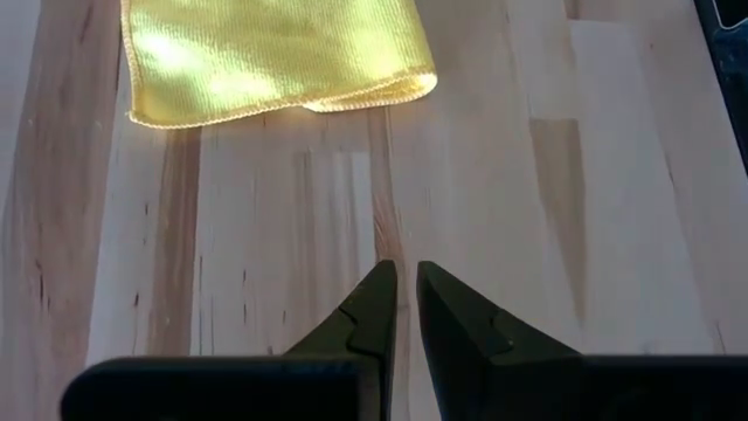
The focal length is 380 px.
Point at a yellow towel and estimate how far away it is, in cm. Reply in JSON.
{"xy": [231, 59], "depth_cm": 19.8}
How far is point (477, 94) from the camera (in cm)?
21.8
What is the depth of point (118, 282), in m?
0.175
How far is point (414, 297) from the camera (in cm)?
18.7
